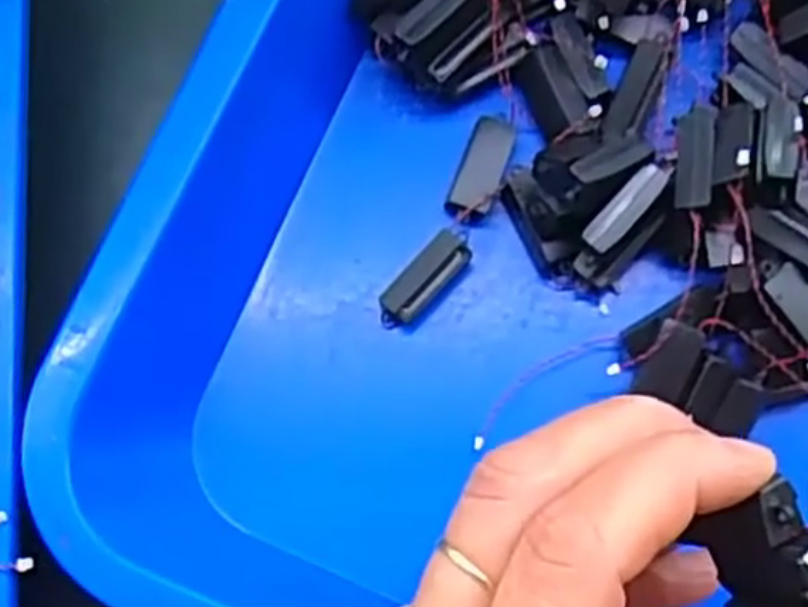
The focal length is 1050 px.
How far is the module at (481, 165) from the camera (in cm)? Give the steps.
Opposite edges: (502, 117), (464, 215)
Physical span ≈ 3.0 cm
Span in pixels = √((502 − 464)² + (215 − 117)²) = 105 px
Depth = focal length × physical span ÷ span in pixels = 1050 × 3.0 ÷ 105 = 30.0 cm
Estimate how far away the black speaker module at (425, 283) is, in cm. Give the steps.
Opposite edges: (463, 234), (384, 321)
Physical span ≈ 3.3 cm
Span in pixels = √((463 − 384)² + (321 − 234)²) = 118 px
Depth = focal length × physical span ÷ span in pixels = 1050 × 3.3 ÷ 118 = 29.4 cm
